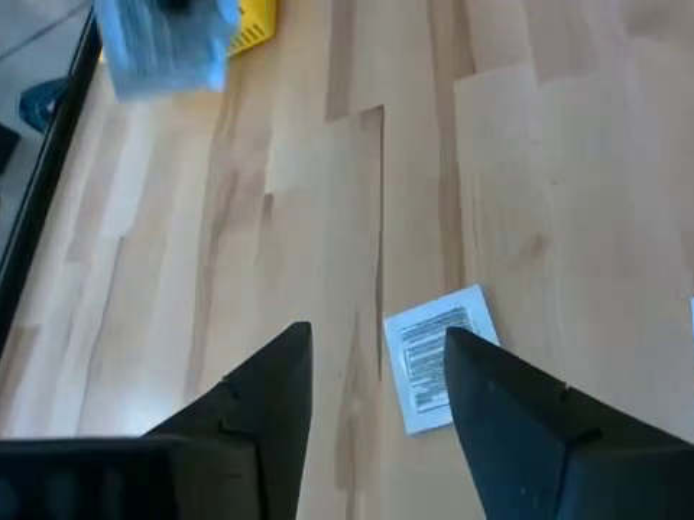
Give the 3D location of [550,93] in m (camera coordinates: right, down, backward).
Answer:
(0.103, -0.085, -0.240)

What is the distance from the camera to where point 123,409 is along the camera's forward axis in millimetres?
301

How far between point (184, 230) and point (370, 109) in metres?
0.159

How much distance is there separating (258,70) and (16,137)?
3.042 metres

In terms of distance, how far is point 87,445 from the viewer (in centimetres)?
3.5

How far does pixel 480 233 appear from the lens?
0.753 feet

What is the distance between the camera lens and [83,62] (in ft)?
1.689

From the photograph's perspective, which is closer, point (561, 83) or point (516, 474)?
point (516, 474)

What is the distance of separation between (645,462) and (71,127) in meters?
0.571

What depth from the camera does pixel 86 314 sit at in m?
0.359

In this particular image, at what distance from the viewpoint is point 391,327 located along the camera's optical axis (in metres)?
0.232

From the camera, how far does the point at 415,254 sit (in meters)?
0.242

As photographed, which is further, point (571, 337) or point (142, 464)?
point (571, 337)

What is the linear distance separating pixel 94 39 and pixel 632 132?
0.564 meters

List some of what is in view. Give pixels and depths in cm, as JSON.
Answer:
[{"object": "printed packet", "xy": [433, 356], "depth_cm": 21.6}]

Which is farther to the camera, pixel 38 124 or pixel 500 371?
pixel 38 124

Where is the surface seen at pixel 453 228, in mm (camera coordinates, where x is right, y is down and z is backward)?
(53, -16, -237)

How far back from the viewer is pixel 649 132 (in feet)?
0.685
